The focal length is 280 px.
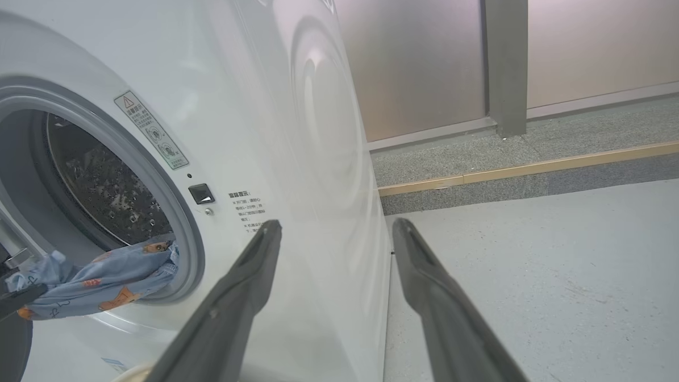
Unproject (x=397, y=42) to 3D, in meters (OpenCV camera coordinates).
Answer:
(0.212, -0.547, 1.009)

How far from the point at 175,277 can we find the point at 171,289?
32 mm

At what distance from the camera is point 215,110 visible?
23.0 cm

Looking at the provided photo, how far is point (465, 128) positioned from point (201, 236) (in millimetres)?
1059

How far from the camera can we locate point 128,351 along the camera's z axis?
1.672 ft

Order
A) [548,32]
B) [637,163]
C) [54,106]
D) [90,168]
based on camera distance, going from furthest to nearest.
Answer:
[548,32]
[637,163]
[90,168]
[54,106]

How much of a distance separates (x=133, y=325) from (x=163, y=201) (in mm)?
324

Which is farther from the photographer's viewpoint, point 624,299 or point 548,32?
point 548,32

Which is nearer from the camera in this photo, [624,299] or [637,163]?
[624,299]

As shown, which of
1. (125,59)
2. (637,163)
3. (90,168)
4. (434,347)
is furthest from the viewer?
(637,163)

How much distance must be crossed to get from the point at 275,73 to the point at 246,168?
0.104m

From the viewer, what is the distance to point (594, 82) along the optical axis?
983mm

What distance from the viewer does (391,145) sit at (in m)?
1.156

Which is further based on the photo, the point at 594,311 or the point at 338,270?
the point at 594,311

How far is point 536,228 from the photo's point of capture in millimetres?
765

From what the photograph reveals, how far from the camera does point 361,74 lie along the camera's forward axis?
108.0 cm

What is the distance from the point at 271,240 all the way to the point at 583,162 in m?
1.043

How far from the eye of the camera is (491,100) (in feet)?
3.455

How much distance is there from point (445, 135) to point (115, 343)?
1.156m

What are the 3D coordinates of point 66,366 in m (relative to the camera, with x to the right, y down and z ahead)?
(-0.652, 0.420, 0.625)

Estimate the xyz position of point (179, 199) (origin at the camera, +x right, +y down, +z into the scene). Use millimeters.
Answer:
(-182, 9, 313)

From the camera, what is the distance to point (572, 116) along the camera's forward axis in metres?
1.027

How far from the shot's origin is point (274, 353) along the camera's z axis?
39.8cm
